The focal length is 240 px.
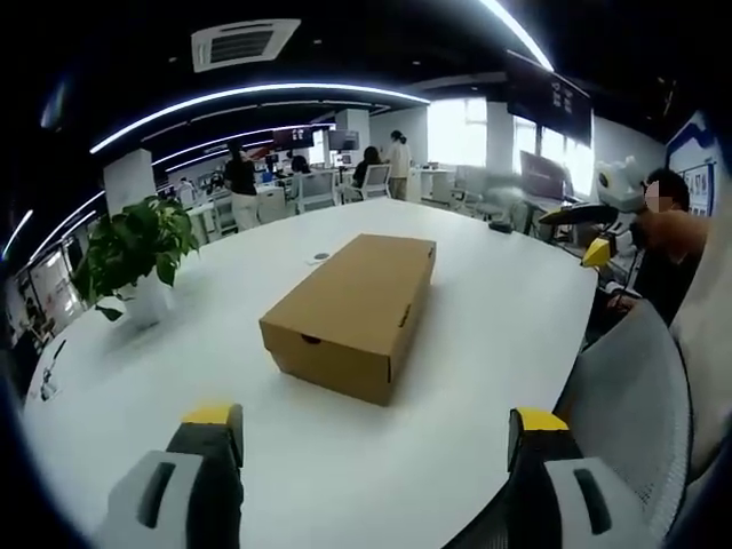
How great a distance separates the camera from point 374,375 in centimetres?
22.6

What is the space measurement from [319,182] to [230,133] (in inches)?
170.65

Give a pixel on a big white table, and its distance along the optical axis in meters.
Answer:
(479, 332), 0.354 meters

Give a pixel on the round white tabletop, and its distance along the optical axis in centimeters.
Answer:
[492,309], 40.2 centimeters

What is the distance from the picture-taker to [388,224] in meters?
0.841

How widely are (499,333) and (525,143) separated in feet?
15.061

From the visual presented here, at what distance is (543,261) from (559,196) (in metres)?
0.750

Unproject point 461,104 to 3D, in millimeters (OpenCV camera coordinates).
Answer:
(1724, -3937, 3527)

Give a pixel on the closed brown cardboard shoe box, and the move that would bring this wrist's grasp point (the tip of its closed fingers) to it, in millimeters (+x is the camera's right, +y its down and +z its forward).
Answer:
(350, 311), offset (-26, -35, 135)

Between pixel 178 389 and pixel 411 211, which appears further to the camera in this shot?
pixel 411 211

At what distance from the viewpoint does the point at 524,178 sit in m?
0.871

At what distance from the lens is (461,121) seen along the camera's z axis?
12.207 ft

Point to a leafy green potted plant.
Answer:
[132, 252]

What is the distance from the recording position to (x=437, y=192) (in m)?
4.301

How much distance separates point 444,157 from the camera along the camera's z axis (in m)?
4.321

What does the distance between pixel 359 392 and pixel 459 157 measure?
16.781ft

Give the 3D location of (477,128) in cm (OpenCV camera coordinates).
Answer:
(196.2, -329.6, 356.0)

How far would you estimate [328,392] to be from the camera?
275 millimetres

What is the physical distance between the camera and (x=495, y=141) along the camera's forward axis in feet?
11.230

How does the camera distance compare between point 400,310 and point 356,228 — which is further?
point 356,228

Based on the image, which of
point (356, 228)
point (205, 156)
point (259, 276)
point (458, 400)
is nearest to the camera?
point (458, 400)
